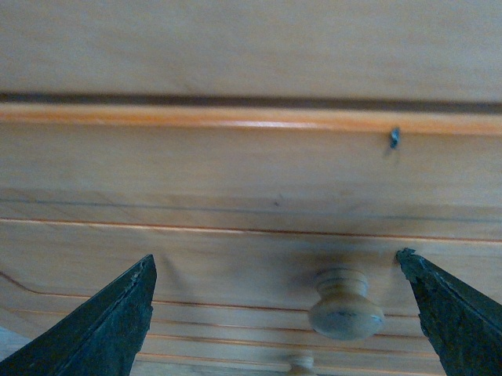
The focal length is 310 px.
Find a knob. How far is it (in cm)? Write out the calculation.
Pixel: (346, 305)
Opposite edges: (323, 271), (357, 339)
Size in pixels = √((357 - 323)² + (339 - 271)²) = 76 px
True size ≈ 2.6 cm
Depth = focal length × true size / size in pixels = 310 × 2.6 / 76 = 10.6 cm
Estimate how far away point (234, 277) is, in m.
0.116
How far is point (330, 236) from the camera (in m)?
0.091
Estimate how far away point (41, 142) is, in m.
0.068
